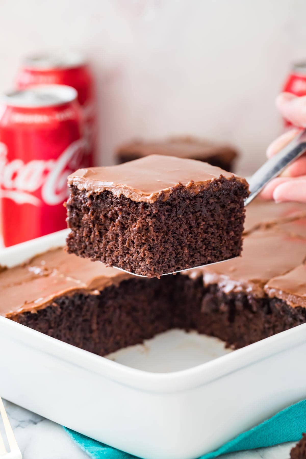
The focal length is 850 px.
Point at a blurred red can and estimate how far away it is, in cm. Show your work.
Pixel: (68, 77)
Edge pixels: (41, 55), (93, 164)
Span in the image = √((93 - 41)² + (164 - 55)²) = 121 px
Actual span ≈ 10.1 cm
Distance = focal length × actual span / span in the image = 850 × 10.1 / 121 = 71.0 cm
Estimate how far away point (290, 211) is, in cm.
60.0
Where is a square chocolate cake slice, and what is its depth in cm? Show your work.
Pixel: (156, 215)
Edge pixels: (68, 215), (244, 214)
Span in the image = √((244 - 68)² + (215 - 214)²) = 176 px
Actual span ≈ 9.9 cm
Distance = focal length × actual span / span in the image = 850 × 9.9 / 176 = 47.8 cm
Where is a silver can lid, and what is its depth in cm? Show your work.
Pixel: (54, 60)
Edge pixels: (23, 63), (84, 59)
Span in the image = √((84 - 23)² + (63 - 59)²) = 61 px
Actual span ≈ 5.2 cm
Distance = focal length × actual span / span in the image = 850 × 5.2 / 61 = 72.5 cm
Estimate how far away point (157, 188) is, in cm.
45.6
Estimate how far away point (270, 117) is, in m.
0.71
